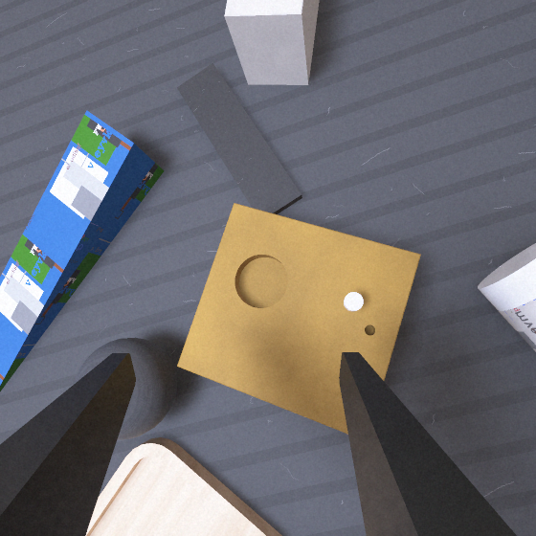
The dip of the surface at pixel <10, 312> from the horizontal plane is 11°.
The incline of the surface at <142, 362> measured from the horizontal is 57°.
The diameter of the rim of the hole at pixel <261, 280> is 2.8 cm.
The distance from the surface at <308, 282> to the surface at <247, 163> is 10.8 cm.
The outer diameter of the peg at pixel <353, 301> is 0.9 cm.
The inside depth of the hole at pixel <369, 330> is 0.9 cm.
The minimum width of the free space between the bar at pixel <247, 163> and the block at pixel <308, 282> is 0.4 cm.
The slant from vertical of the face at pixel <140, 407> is 42°.
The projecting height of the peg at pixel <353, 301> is 1.1 cm.
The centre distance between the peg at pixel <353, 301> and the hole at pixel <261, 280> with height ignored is 4.7 cm.
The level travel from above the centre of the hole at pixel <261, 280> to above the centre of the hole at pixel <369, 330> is 5.8 cm.
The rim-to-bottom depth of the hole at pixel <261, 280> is 0.8 cm.
